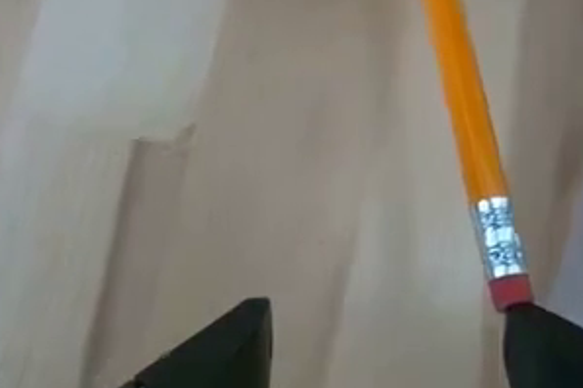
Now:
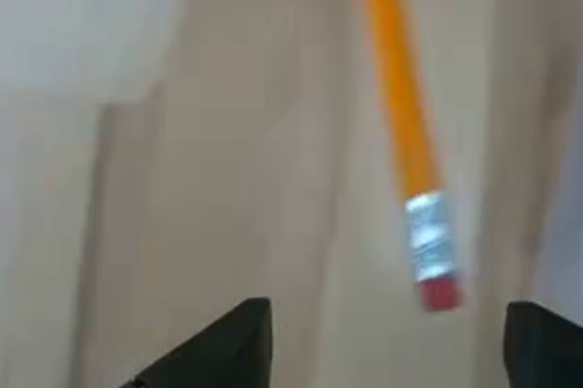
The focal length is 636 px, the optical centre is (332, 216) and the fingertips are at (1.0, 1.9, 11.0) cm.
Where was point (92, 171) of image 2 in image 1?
[120, 202]
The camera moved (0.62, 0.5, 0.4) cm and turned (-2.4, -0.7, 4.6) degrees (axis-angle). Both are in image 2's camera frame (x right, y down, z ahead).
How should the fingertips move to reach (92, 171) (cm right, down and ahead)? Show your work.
Same point in image 1: (120, 202)
Lens distortion: small
With the camera's turn undone = (120, 202) rotated by (2.4, 0.7, -4.6) degrees = (127, 192)
Shift in x = 127 - 92 = 35 px
Pixels from centre = 127 - 332 = -205 px
Depth = (focal length × move right - pixels from centre × move ahead) / shift = (636 × 0.62 - (-205) × 0.4) / 35 = (394.32 - (-82)) / 35 = 476.32 / 35 = 13.6 cm
Right of the camera = (x - centre x) × depth / focal length = (92 - 332) × 13.6 / 636 = -5.1 cm
Down from the camera = (y - centre y) × depth / focal length = (171 - 216) × 13.6 / 636 = -1.0 cm
From the fingertips = (right, down, depth) - fingertips = (-5.1, -1.0, 13.6) - (1.0, 1.9, 11.0) = (-6.1, -2.9, 2.6) cm
If I closed now, would that point be between the fingertips? no
